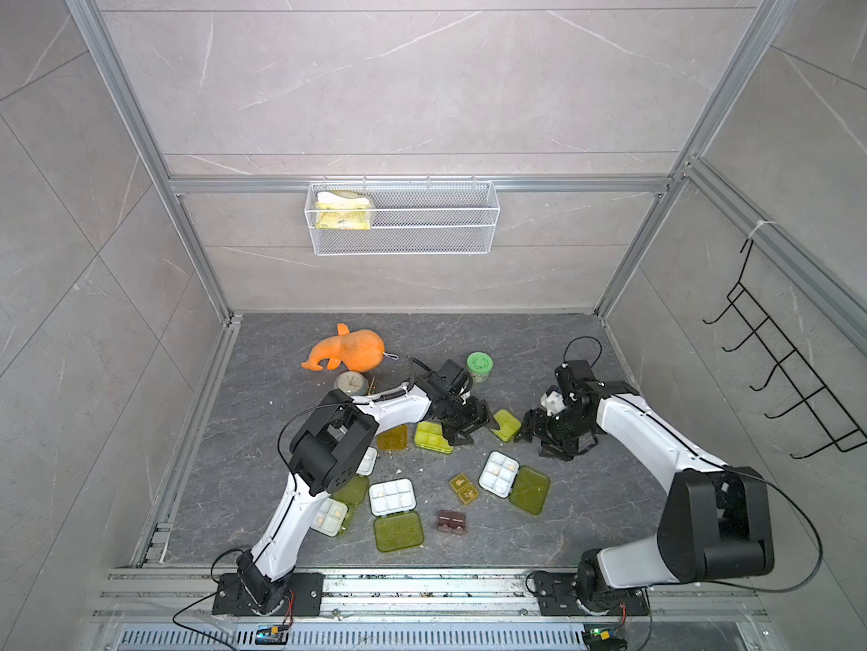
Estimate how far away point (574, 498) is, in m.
0.872
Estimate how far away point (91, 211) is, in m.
0.736
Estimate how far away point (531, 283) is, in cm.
118.6
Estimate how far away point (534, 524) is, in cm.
83.6
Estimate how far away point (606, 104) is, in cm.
82.1
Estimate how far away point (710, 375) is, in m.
0.870
